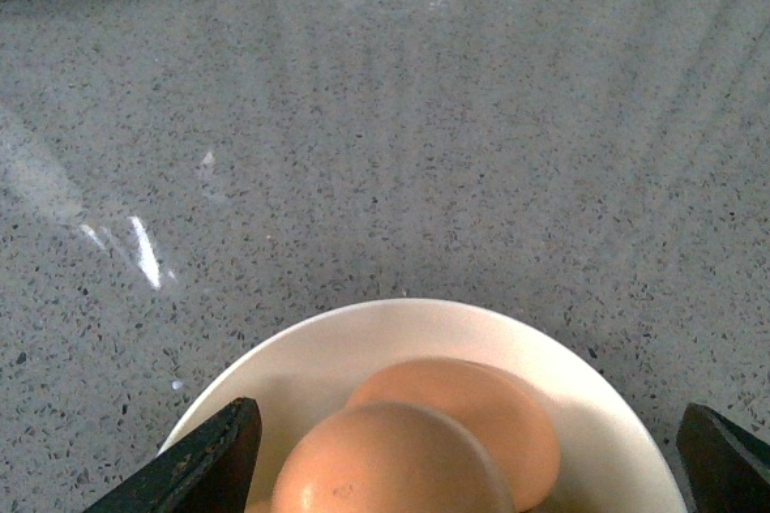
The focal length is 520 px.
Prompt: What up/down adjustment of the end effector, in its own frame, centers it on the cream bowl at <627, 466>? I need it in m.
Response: 0.022 metres down

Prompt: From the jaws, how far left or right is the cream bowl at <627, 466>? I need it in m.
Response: 0.040 metres right

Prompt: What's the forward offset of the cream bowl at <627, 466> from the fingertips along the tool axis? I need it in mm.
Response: Around 8 millimetres

